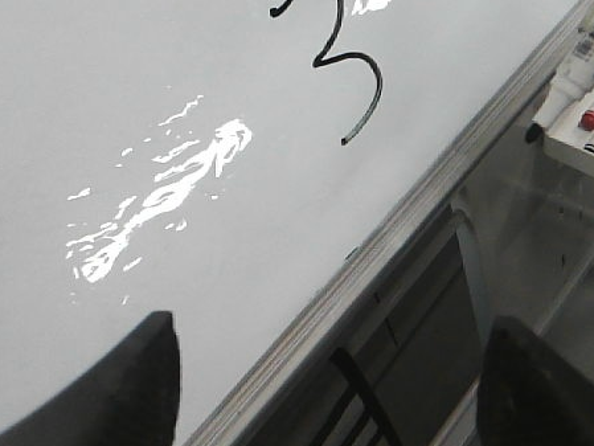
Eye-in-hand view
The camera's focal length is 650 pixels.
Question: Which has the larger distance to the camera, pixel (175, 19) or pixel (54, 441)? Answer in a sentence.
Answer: Between pixel (175, 19) and pixel (54, 441), the one lying at greater depth is pixel (175, 19).

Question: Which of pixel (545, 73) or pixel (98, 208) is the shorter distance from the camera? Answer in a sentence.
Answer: Comparing pixel (545, 73) and pixel (98, 208), the smaller distance from the camera belongs to pixel (98, 208).

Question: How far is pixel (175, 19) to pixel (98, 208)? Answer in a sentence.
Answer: The estimated distance from pixel (98, 208) to pixel (175, 19) is 9.6 centimetres.

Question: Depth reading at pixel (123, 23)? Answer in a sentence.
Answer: The distance between the lens and pixel (123, 23) is 30.0 centimetres.

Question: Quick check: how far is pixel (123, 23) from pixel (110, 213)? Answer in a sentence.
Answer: The Euclidean distance from pixel (123, 23) to pixel (110, 213) measures 8.8 centimetres.

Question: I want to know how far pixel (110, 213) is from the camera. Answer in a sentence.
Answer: Seen from the camera, pixel (110, 213) lies at a depth of 30.0 centimetres.

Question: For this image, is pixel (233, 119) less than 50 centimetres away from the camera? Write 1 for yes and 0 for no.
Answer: 1

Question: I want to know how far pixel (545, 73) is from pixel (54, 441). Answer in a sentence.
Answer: The distance separating pixel (545, 73) and pixel (54, 441) is roughly 37.7 centimetres.

